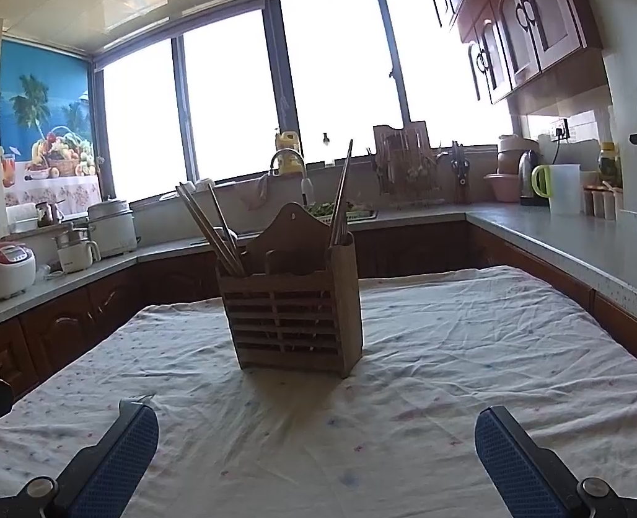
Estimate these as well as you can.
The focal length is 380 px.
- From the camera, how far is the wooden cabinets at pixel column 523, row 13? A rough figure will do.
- 0.93 m.
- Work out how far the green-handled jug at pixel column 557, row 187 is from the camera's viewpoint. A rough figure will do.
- 1.00 m.
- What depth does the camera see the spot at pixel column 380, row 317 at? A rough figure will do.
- 0.55 m.
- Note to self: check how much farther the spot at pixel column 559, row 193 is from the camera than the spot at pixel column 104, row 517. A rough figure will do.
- 0.94 m.
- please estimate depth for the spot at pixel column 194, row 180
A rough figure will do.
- 2.27 m.
